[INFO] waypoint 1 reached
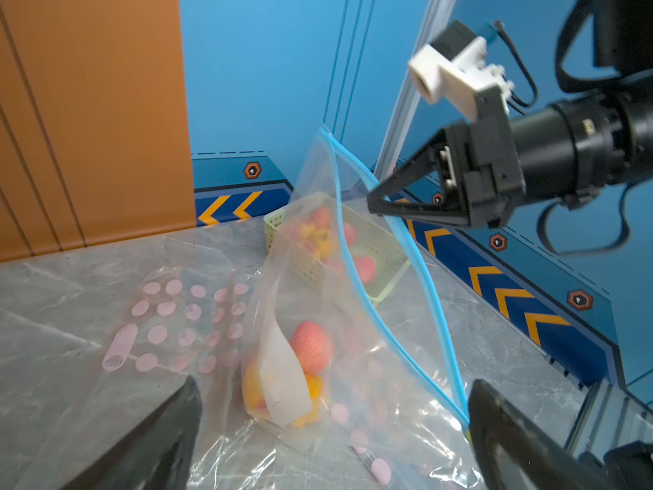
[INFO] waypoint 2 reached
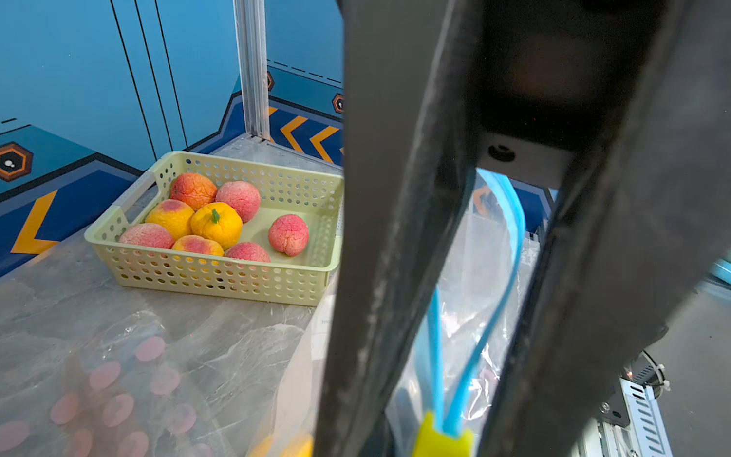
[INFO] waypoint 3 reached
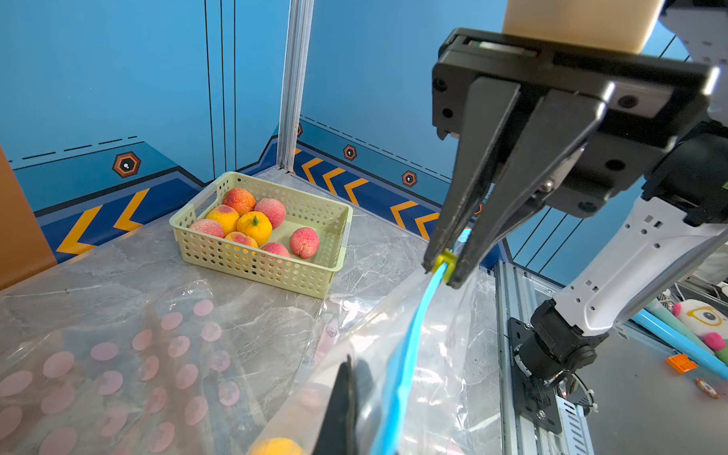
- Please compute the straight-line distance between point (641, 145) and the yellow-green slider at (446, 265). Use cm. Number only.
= 9
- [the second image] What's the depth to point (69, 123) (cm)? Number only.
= 49
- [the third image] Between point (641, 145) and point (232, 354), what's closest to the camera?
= point (641, 145)
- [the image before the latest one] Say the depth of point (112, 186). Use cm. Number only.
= 58
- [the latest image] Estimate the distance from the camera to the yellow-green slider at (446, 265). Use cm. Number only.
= 12
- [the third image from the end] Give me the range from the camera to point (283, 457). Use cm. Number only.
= 36
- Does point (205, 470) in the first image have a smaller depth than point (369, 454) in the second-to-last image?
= no
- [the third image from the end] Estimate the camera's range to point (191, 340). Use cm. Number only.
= 44
